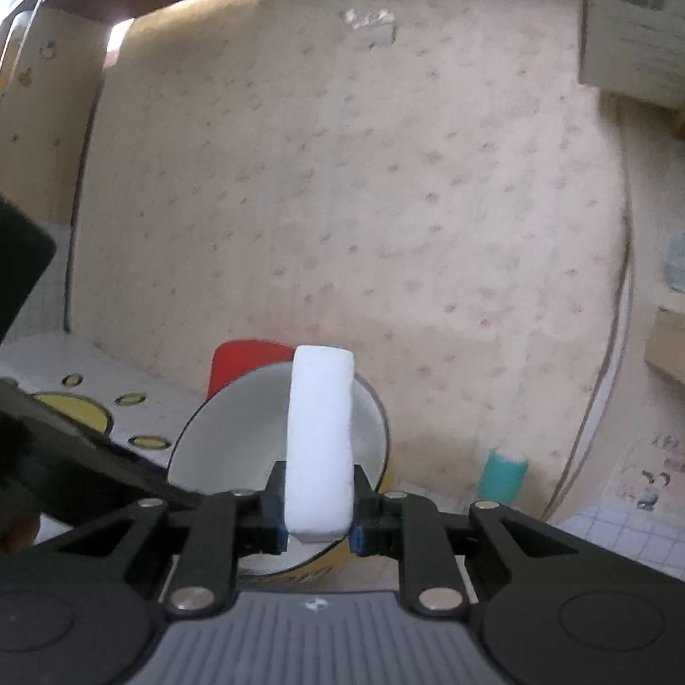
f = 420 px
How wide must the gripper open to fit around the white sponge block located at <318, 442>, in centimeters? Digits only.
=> 1.6
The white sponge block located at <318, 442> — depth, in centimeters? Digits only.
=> 10.5
